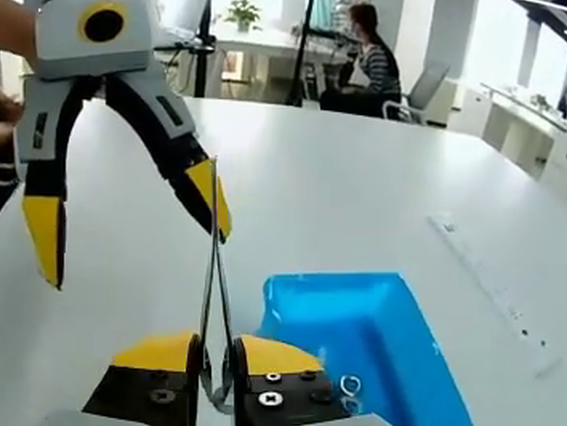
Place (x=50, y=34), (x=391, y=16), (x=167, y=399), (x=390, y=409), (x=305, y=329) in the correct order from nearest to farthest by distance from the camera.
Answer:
(x=167, y=399)
(x=50, y=34)
(x=390, y=409)
(x=305, y=329)
(x=391, y=16)

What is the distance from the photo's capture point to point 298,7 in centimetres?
375.9

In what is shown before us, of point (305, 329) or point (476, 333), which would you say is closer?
point (305, 329)

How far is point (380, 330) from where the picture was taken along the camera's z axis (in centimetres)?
28.0

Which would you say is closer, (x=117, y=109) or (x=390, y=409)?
(x=117, y=109)

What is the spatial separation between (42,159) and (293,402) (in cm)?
16.8

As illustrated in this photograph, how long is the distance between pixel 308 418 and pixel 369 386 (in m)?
0.20

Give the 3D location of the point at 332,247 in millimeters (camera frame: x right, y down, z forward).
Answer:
(55, 39, 376)

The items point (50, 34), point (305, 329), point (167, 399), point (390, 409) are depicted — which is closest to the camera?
point (167, 399)

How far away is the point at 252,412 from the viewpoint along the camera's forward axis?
0.233 ft

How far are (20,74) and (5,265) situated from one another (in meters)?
3.76

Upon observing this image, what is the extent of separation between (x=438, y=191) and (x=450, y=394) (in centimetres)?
43.7

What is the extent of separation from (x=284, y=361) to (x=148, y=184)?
359mm

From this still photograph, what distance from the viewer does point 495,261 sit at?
416 millimetres

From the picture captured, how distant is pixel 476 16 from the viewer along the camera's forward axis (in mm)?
3718

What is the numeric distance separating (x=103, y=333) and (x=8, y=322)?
83mm

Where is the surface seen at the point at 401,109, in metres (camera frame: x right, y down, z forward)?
(0.777, -0.636, 2.020)

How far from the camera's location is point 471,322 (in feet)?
1.03

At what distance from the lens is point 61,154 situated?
6.20 inches

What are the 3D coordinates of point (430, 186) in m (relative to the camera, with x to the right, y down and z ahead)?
(0.267, -0.042, 0.572)

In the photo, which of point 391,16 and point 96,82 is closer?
point 96,82

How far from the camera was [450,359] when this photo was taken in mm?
270

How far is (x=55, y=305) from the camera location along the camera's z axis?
0.22m
